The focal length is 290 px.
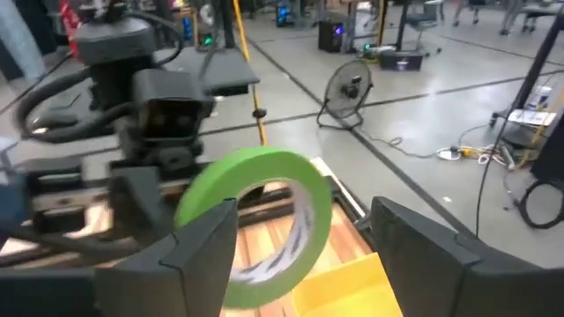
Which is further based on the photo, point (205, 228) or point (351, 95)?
point (351, 95)

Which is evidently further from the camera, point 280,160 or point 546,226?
point 546,226

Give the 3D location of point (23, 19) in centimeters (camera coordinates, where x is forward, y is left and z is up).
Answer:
(421.1, 379.4, 209.2)

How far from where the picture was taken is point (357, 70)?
2.583 m

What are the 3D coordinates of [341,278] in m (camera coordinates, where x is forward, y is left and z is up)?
(0.452, -0.099, -0.188)

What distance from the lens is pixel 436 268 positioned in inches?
2.70

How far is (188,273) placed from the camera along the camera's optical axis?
0.060 m

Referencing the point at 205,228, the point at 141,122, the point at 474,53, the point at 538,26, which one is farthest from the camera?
the point at 538,26

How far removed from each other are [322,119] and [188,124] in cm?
275.9

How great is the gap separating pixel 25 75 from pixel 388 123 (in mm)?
5303

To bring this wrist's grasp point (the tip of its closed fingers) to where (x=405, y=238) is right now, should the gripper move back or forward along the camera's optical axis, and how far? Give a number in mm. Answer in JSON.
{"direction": "back", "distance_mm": 28}

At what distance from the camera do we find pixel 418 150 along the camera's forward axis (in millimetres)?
2382

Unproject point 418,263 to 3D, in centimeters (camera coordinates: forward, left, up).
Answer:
(7.6, -3.7, -2.8)

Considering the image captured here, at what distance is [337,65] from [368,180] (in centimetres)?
277.7

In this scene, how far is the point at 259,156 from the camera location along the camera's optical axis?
0.178m

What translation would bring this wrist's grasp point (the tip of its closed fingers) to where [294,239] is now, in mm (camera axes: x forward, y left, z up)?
(129, -2, -48)

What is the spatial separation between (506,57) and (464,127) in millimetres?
2670

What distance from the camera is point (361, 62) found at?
2.578 meters

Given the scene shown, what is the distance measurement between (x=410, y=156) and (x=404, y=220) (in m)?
2.457

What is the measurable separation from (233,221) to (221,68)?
3.629 feet

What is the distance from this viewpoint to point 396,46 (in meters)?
4.352

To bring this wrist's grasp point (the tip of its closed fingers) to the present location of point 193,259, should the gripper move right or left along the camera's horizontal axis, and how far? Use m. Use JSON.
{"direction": "left", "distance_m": 0.029}

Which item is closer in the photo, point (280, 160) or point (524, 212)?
point (280, 160)

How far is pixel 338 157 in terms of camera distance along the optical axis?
235.7cm

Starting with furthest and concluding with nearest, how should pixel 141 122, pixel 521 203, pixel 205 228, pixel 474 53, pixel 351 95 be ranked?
pixel 474 53 → pixel 351 95 → pixel 521 203 → pixel 141 122 → pixel 205 228

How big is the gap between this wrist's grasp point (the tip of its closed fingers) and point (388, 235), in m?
0.031

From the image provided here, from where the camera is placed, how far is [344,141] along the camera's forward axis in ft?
8.415
